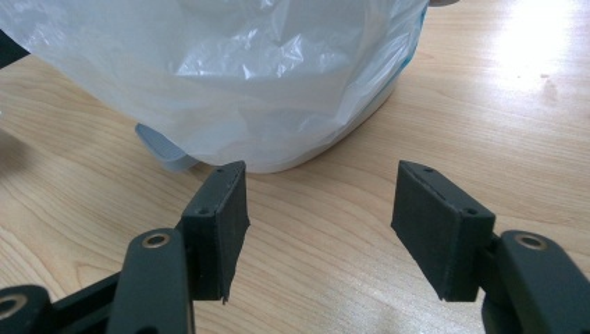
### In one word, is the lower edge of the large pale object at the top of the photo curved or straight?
Curved

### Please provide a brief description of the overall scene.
Two dark gripper fingers extend from the bottom of the view over a surface with a light wood grain. Beyond them, a shiny white plastic bag or film fills much of the upper part of the view, with a small grey object partly visible beneath its left side. Light reflects off the surface at the upper right.

### Is the white plastic bag @ (278, 77) set back farther from the camera than the spot at pixel (402, 48)? (Y/N)
N

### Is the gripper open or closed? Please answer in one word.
Open

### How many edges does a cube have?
A cube has twelve edges.

